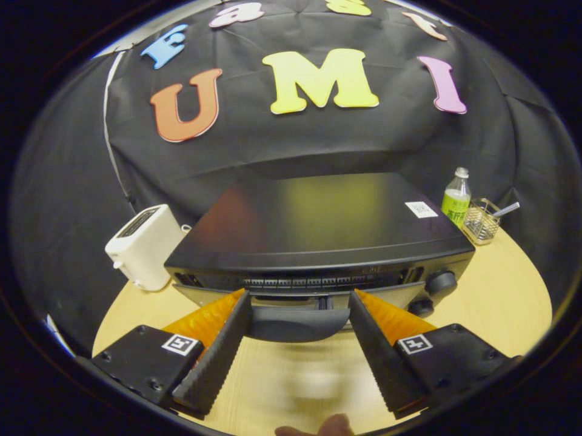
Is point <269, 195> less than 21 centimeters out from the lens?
No.
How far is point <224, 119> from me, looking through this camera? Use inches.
21.1 inches.
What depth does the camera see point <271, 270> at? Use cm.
15.0 centimeters.
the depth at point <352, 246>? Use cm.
15.9 centimeters.
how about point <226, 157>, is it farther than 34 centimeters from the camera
Yes.
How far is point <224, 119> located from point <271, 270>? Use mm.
605 millimeters.
